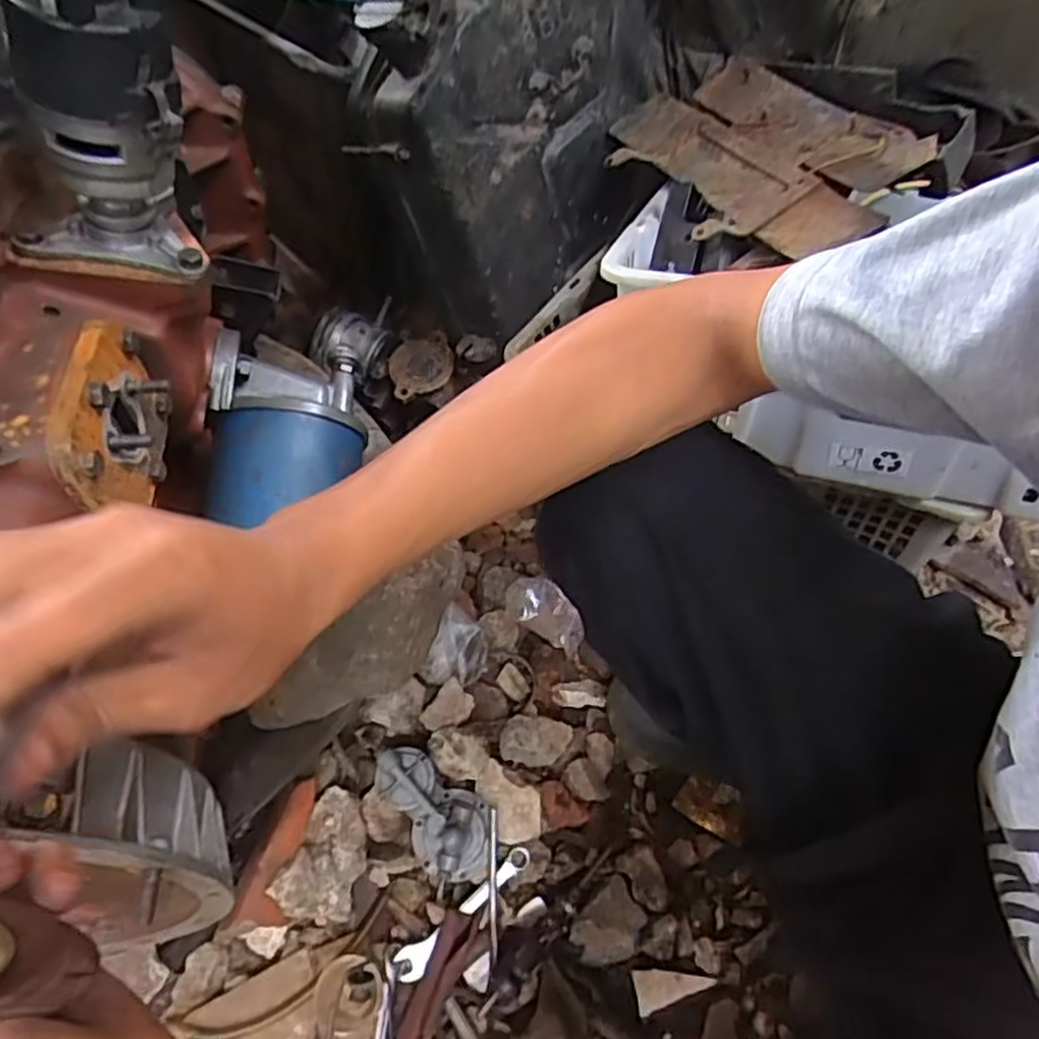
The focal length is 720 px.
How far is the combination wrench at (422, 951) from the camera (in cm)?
64.4
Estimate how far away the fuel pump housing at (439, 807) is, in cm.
67.1
